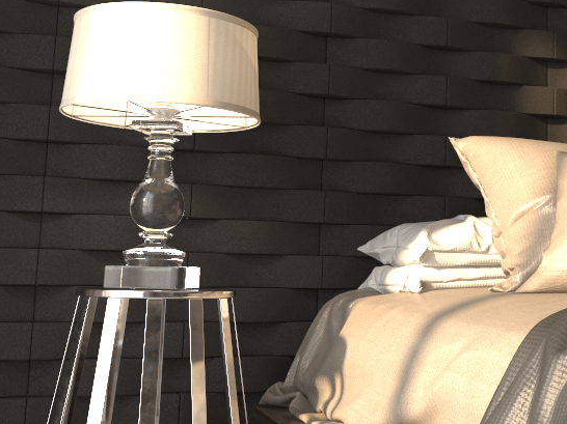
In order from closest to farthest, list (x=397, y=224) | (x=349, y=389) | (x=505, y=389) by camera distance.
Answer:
(x=505, y=389) → (x=349, y=389) → (x=397, y=224)

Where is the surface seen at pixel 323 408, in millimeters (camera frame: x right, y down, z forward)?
(106, 503, 2399)

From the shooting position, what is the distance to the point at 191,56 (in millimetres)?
2061

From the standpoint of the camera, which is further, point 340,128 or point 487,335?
point 340,128

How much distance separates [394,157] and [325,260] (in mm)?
406

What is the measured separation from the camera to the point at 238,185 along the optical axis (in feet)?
9.11

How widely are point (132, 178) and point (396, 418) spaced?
1.15 metres

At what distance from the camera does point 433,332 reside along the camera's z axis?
1.93m

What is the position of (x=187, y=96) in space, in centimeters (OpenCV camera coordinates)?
(-21, -25, 205)

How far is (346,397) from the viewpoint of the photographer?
7.49ft

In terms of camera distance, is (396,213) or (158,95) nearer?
(158,95)

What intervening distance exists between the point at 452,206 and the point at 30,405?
1.35m

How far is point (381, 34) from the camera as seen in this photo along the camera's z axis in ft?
9.62

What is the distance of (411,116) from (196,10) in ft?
3.42

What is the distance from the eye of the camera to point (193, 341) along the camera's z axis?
2077mm

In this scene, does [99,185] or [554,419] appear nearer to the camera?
[554,419]

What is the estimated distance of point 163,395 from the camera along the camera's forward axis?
2.70 meters

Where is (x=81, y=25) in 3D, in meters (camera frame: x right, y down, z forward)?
(-0.45, -0.43, 2.15)

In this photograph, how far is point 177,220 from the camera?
7.30 feet

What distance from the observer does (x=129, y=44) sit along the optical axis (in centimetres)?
206

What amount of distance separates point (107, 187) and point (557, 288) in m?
1.34

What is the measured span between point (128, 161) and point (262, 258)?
0.49 meters

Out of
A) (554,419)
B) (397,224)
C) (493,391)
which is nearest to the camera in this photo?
(554,419)
